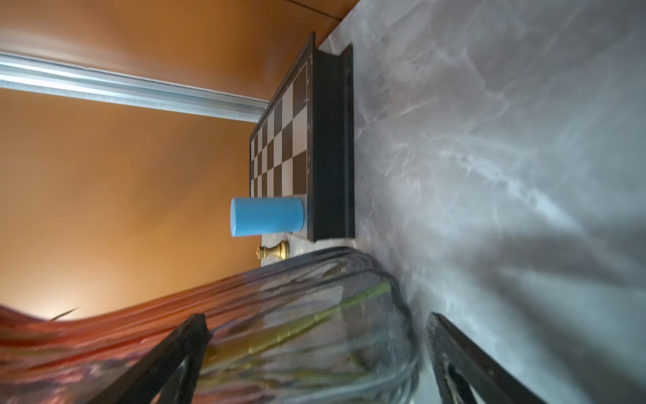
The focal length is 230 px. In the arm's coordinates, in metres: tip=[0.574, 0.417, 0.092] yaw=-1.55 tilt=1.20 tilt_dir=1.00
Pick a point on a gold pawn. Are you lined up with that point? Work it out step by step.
Gold pawn: at (272, 250)
Where the gripper would land if lowered straight down: (433, 301)
Gap right in the image ≈ -0.257 m
Gap up in the image ≈ -0.006 m (measured parallel to the ground, though from here the point appears above the landing spot)
Image right, in the arm's axes = (cos(yaw), sin(yaw)) = (cos(-1.55), sin(-1.55)) = (0.021, -1.000)
Image up, in the arm's axes = (-sin(yaw), cos(yaw)) = (1.000, 0.021)
Move = gap right × image right + gap up × image up = -0.257 × (0.021, -1.000) + (-0.006) × (1.000, 0.021) = (-0.011, 0.257) m
Target = tip + move = (0.574, 0.417) + (-0.011, 0.257) = (0.563, 0.674) m
Length of the move = √((-0.011)² + 0.257²) = 0.257 m
Lined up (within 0.02 m)? 0.257 ≥ 0.02, so no
